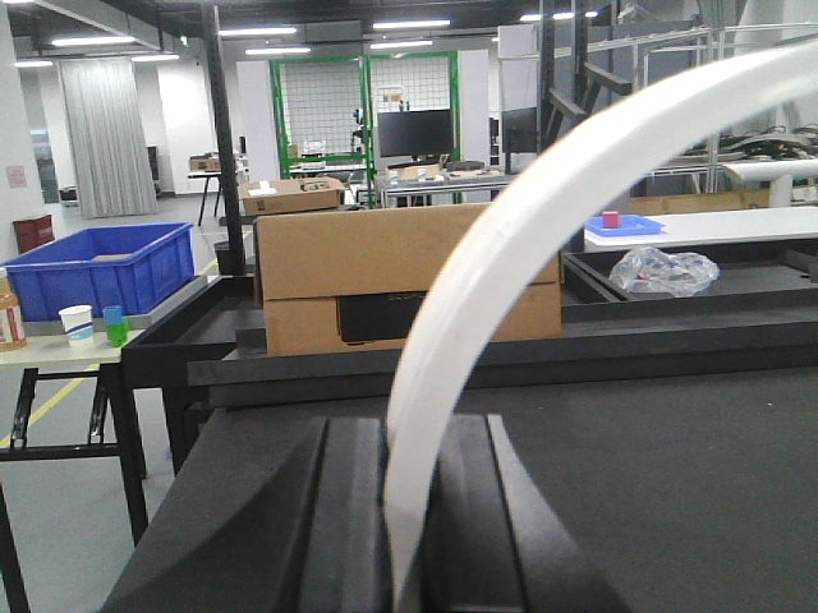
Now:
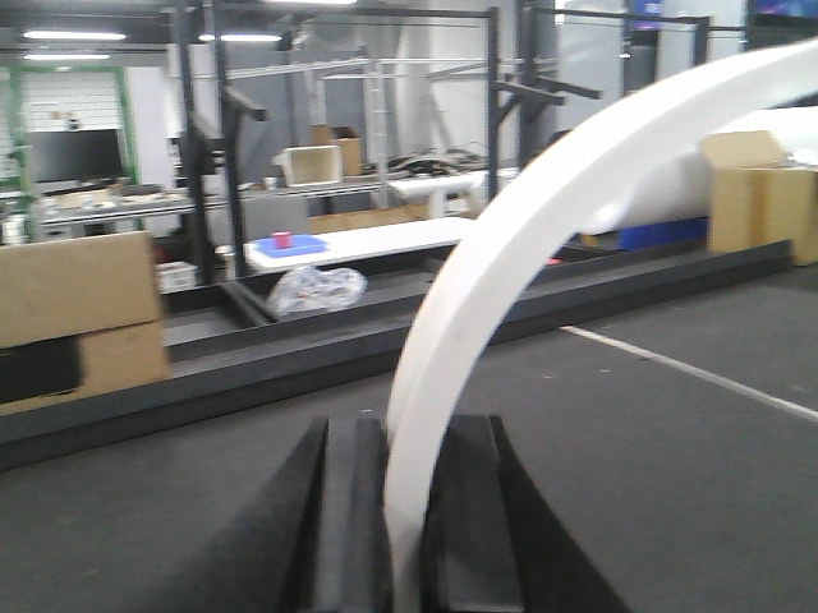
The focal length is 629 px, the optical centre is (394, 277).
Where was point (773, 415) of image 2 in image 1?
out of view
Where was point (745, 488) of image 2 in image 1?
out of view
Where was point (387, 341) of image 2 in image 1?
[788, 334]
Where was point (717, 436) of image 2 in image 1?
out of view
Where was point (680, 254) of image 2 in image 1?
out of view
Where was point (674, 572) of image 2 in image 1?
out of view
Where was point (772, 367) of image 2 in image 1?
out of view
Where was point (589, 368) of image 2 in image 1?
out of view
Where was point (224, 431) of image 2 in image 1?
[613, 395]
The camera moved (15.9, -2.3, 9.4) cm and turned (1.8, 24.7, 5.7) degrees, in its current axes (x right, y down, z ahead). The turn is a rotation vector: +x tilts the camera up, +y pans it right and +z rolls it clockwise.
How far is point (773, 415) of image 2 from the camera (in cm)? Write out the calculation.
Match in image 1: out of view, so can't triangulate
Estimated depth ≈ 84.4 cm
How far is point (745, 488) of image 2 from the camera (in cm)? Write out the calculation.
Match in image 1: out of view, so can't triangulate
Estimated depth ≈ 68.7 cm
